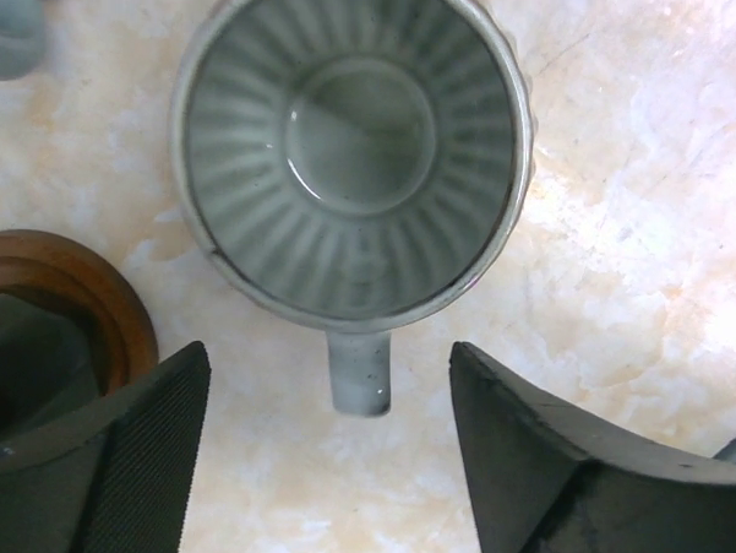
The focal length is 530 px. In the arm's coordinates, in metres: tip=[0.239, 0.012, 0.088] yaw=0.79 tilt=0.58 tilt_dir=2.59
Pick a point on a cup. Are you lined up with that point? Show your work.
Cup: pixel (352, 134)
Where the gripper would land: (356, 281)
Gap right in the image ≈ -0.001 m
Gap up in the image ≈ 0.059 m
Image right, in the arm's axes = (cos(yaw), sin(yaw)) = (cos(0.79), sin(0.79)) = (0.704, 0.710)
Image up, in the arm's axes = (-sin(yaw), cos(yaw)) = (-0.710, 0.704)
Move = gap right × image right + gap up × image up = -0.001 × (0.704, 0.710) + 0.059 × (-0.710, 0.704) = (-0.043, 0.041) m
New position = tip + move = (0.239, 0.012) + (-0.043, 0.041) = (0.196, 0.053) m
Distance to move = √((-0.043)² + 0.041²) = 0.059 m
Lined up (within 0.02 m)? 0.059 ≥ 0.02, so no
